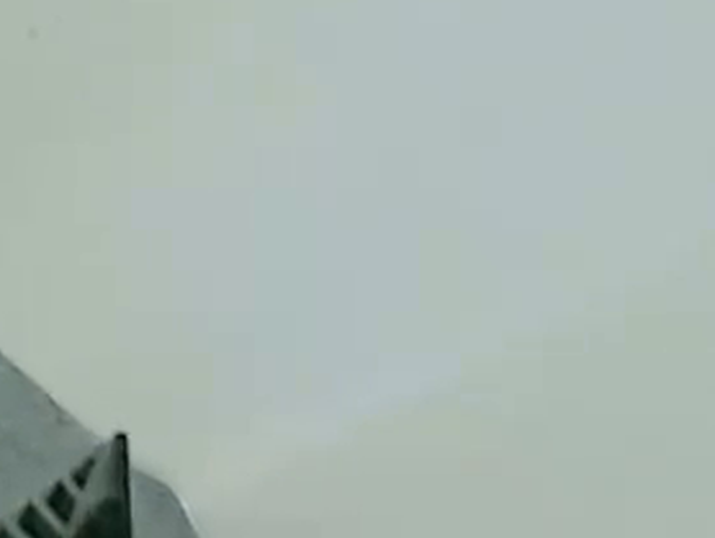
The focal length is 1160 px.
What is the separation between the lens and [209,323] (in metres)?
0.683

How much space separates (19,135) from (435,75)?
211mm

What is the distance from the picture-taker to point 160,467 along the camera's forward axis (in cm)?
77.7

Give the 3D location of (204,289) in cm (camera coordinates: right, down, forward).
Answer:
(-8.8, 1.2, 65.8)

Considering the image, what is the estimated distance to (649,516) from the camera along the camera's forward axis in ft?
2.354

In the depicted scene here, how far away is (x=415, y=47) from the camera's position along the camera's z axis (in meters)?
0.577

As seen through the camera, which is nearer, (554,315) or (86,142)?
(86,142)

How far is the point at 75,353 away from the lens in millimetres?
662

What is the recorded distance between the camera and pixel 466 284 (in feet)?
2.424

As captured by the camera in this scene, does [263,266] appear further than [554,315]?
No

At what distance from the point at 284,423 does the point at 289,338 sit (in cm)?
9.2

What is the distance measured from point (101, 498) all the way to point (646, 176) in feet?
2.100

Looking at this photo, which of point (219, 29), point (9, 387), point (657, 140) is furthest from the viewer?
point (657, 140)

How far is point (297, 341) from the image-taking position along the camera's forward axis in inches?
28.52

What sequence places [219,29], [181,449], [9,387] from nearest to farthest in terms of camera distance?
[219,29], [9,387], [181,449]

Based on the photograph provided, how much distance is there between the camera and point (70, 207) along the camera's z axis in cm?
57.8

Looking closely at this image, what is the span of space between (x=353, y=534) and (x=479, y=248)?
21.3 centimetres

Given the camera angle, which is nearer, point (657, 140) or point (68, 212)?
point (68, 212)

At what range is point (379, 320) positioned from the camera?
0.736 metres

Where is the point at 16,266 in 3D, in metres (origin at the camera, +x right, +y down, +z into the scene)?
(-0.179, -0.001, 0.595)

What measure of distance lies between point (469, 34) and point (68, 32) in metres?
0.200

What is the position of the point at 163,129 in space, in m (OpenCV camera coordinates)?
(-0.095, -0.068, 0.562)

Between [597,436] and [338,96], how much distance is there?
0.296 m
